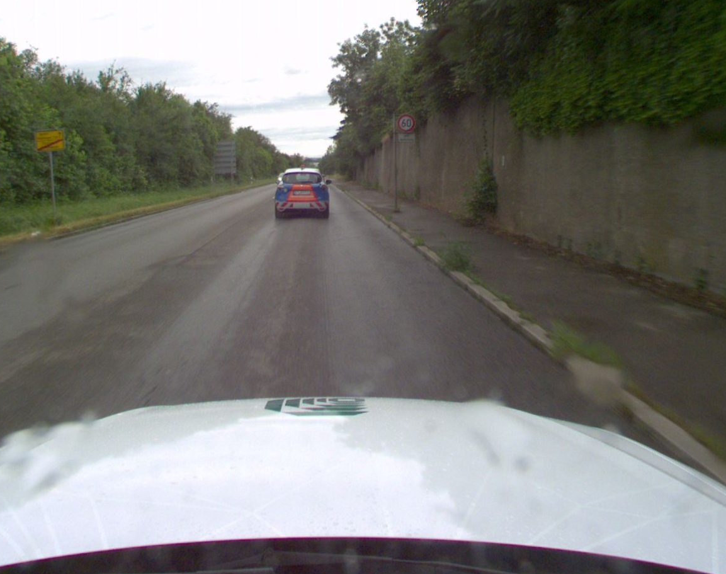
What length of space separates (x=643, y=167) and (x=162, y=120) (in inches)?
1478

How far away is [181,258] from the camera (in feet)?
34.2

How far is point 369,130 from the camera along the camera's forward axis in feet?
139

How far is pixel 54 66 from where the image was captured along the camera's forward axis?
102 feet

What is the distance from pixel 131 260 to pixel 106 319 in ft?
15.0

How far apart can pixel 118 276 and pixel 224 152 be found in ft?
177

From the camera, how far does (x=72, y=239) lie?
15.0 m

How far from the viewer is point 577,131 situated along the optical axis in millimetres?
9902

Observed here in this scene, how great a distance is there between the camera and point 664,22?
7.04 metres

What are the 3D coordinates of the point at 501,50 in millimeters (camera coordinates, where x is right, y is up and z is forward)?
(2745, 4683, 11923)

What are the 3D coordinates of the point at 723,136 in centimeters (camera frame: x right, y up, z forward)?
(369, 156, 651)

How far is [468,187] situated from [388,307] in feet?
34.6

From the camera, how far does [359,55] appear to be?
1728 inches

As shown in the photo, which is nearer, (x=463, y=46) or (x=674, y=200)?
(x=674, y=200)

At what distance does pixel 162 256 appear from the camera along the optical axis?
10.6 meters

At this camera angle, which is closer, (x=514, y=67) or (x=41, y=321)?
(x=41, y=321)

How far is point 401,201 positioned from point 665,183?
17463 millimetres

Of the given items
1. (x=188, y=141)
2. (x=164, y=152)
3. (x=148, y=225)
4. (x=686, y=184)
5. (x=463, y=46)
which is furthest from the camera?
(x=188, y=141)

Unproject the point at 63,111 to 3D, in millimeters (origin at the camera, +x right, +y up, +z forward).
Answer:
(-13786, 7759, 25836)

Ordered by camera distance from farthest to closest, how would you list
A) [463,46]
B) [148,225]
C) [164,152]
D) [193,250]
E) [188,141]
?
[188,141], [164,152], [148,225], [463,46], [193,250]

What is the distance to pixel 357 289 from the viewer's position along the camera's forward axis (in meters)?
7.79

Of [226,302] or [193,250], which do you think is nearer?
[226,302]

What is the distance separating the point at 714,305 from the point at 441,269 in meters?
3.63
